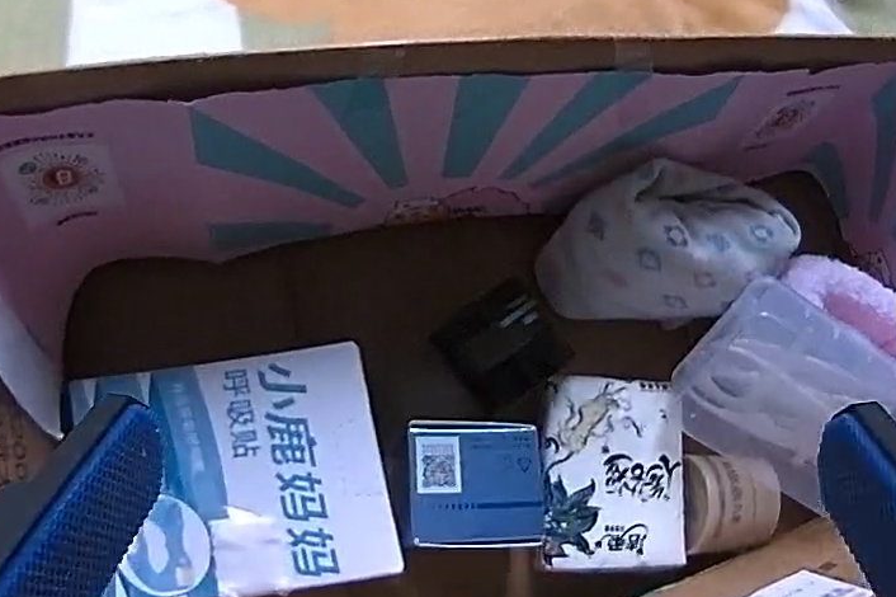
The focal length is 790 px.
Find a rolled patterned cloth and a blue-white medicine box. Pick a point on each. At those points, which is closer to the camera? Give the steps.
Rolled patterned cloth: pixel (672, 239), depth ~ 23.2 cm
Blue-white medicine box: pixel (278, 474), depth ~ 19.2 cm
Comparison: 19.2 < 23.2
Closer to the camera: blue-white medicine box
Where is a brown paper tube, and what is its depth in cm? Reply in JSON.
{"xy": [735, 499], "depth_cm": 22.8}
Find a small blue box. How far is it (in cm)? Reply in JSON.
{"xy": [475, 480], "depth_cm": 20.6}
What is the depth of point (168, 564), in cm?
17.7
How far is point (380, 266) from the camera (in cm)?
25.7
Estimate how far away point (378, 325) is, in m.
0.25
